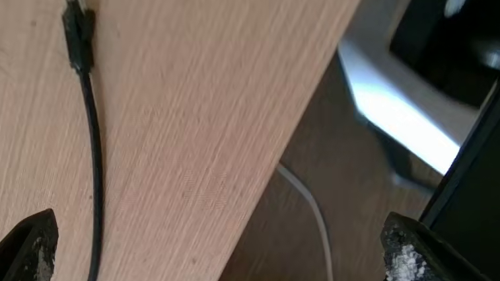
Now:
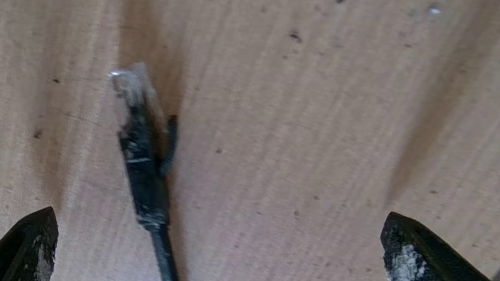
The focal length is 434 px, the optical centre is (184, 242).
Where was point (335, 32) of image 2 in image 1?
out of view
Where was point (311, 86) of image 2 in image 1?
out of view
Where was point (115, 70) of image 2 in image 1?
out of view
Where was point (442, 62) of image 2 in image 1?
out of view
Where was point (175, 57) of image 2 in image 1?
out of view
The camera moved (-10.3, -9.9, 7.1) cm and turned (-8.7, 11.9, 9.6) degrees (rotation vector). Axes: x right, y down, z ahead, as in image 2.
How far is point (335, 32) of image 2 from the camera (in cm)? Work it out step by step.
Match in image 1: out of view, so can't triangulate
Estimated depth: about 10.1 cm
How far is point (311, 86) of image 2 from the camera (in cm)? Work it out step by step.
Match in image 1: out of view, so can't triangulate
Estimated depth: about 10.8 cm
